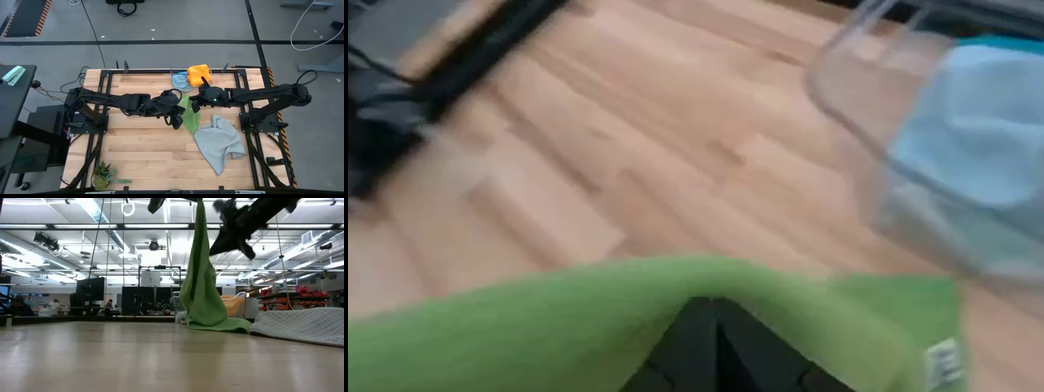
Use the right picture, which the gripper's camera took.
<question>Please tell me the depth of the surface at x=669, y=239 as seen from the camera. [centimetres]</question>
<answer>Maybe 36.4 centimetres.</answer>
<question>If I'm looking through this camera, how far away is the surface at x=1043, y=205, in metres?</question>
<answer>That's 0.269 metres.</answer>
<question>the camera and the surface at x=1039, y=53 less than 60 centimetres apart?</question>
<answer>Yes</answer>
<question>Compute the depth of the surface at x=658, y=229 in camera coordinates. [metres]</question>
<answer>I'd say 0.372 metres.</answer>
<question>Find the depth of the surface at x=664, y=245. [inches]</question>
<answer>About 14.2 inches.</answer>
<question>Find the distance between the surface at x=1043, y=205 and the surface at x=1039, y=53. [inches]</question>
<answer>About 3.4 inches.</answer>
